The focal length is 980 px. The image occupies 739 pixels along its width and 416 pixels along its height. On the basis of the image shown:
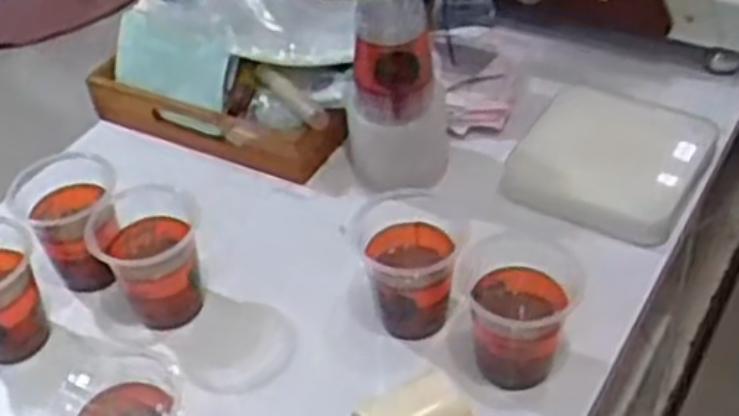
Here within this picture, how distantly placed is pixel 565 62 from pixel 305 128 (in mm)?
309

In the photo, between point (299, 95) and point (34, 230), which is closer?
point (34, 230)

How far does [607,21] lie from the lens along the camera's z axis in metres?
1.02

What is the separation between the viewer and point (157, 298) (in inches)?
30.99

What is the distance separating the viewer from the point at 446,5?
1019 millimetres

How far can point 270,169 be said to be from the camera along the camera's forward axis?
3.179 feet

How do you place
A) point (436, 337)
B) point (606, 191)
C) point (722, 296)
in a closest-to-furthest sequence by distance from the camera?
point (436, 337) → point (606, 191) → point (722, 296)

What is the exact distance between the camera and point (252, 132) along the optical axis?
2.975 ft

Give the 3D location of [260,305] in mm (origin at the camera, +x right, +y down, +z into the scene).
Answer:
(-94, 83, 833)

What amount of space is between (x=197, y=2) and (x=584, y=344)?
19.83 inches

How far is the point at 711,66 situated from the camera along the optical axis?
102.5 cm

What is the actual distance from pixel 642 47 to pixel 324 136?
0.36m

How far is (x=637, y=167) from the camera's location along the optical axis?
88.7 centimetres

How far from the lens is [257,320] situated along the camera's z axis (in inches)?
32.65

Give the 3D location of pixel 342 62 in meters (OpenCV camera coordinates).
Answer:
(-0.026, -0.142, 0.949)

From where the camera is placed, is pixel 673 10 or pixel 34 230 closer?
pixel 34 230

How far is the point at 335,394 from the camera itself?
2.558 feet

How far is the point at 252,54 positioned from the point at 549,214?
1.036 feet

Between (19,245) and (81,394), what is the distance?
0.19 metres

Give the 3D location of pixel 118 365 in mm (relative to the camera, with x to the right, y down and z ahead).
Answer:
(-179, 112, 692)

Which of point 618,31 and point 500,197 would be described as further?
point 618,31

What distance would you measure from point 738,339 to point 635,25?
43.05 inches

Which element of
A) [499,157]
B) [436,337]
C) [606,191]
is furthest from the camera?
[499,157]
